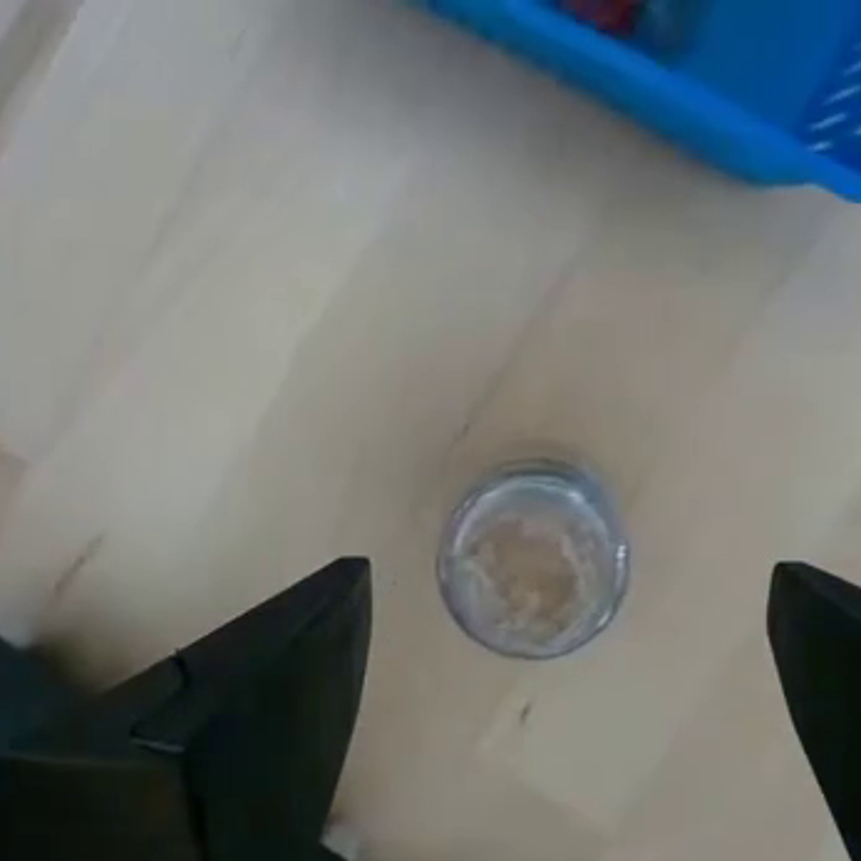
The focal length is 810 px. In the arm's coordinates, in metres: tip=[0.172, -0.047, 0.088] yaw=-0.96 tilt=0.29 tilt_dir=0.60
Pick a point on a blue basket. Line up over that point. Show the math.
Blue basket: at (810, 88)
Going straight down, the gripper lands at: (546, 539)
Gap right in the image ≈ 0.068 m
Gap up in the image ≈ 0.104 m
Image right, in the arm's axes = (cos(yaw), sin(yaw)) = (cos(-0.96), sin(-0.96)) = (0.574, -0.819)
Image up, in the arm's axes = (-sin(yaw), cos(yaw)) = (0.819, 0.574)
Move = gap right × image right + gap up × image up = 0.068 × (0.574, -0.819) + 0.104 × (0.819, 0.574) = (0.124, 0.004) m
Target = tip + move = (0.172, -0.047) + (0.124, 0.004) = (0.296, -0.043) m
Distance to move = √(0.124² + 0.004²) = 0.124 m
Lined up before the move (within 0.02 m)? 0.124 ≥ 0.02, so no
